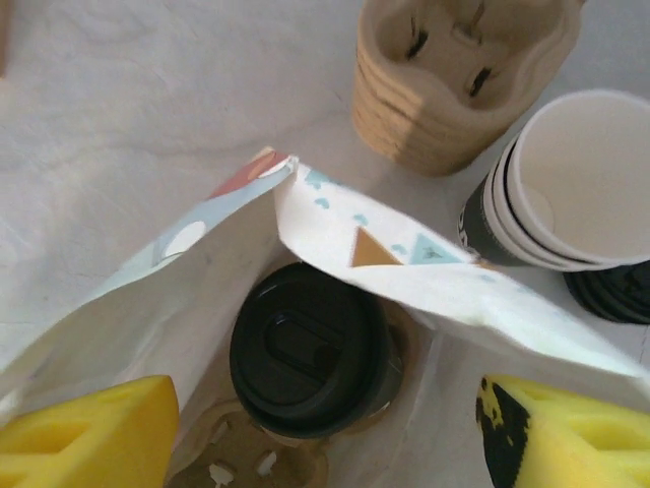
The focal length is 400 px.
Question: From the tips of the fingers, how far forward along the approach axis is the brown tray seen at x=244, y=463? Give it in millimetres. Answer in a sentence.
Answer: To be level with the brown tray seen at x=244, y=463, the gripper must still advance 119 mm.

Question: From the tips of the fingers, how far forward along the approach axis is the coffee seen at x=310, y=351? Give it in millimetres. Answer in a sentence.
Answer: To be level with the coffee seen at x=310, y=351, the gripper must still advance 72 mm.

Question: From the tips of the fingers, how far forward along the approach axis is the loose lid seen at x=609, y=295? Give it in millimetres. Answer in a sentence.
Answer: To be level with the loose lid seen at x=609, y=295, the gripper must still advance 168 mm.

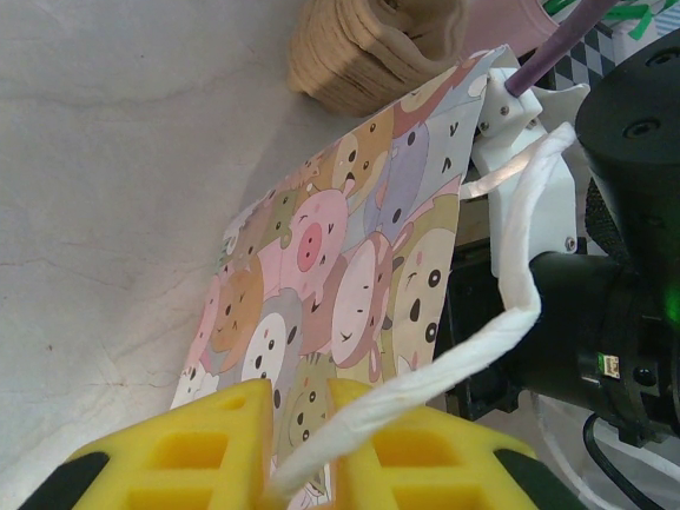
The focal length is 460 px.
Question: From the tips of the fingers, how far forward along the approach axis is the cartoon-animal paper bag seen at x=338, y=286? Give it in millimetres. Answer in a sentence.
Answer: To be level with the cartoon-animal paper bag seen at x=338, y=286, the gripper must still advance 91 mm.

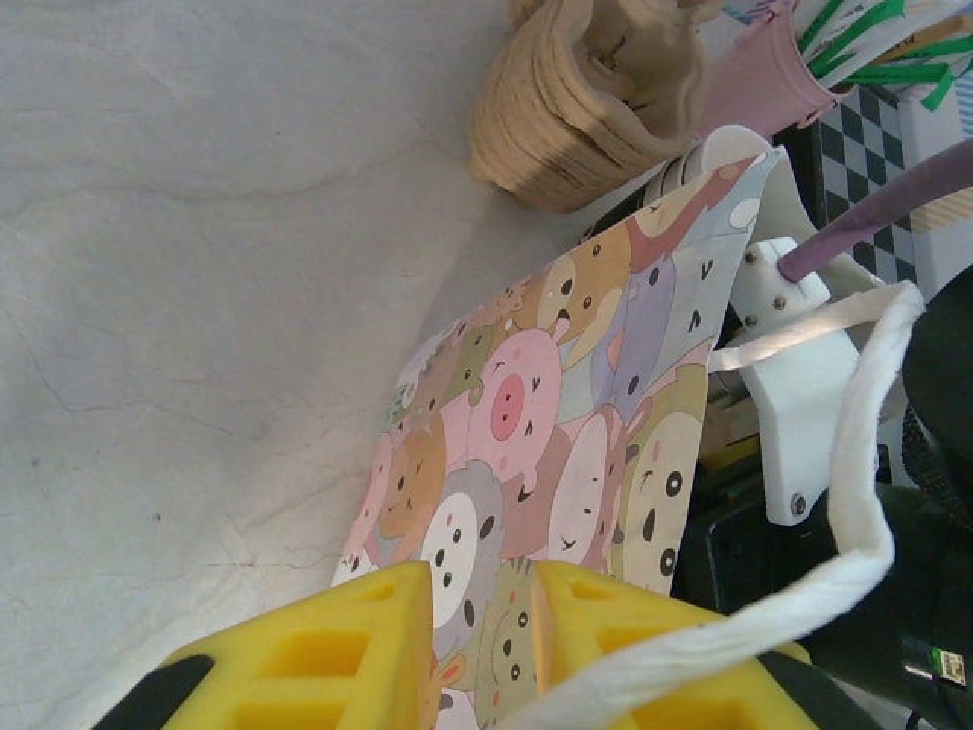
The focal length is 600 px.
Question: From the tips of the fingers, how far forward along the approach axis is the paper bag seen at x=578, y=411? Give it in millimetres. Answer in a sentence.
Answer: To be level with the paper bag seen at x=578, y=411, the gripper must still advance 93 mm.

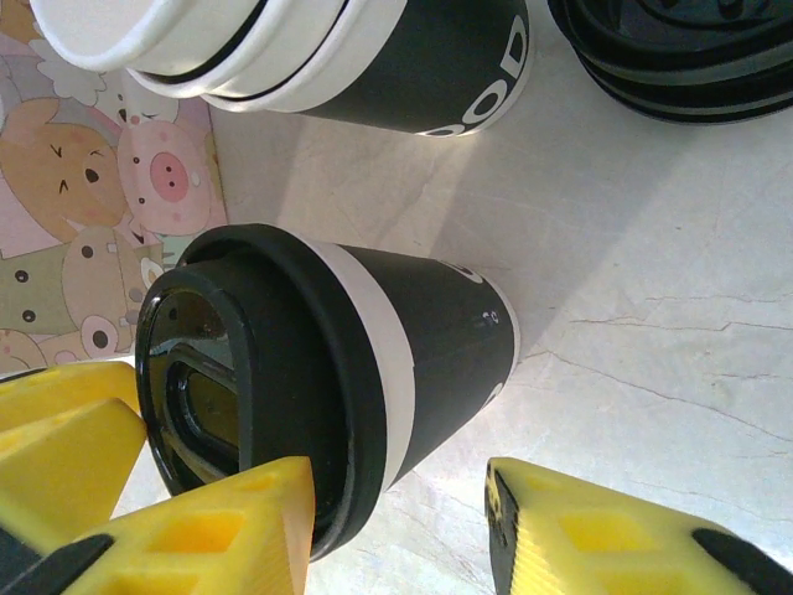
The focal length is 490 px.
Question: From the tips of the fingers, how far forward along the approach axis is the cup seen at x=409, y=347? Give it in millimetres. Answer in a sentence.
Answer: To be level with the cup seen at x=409, y=347, the gripper must still advance 39 mm.

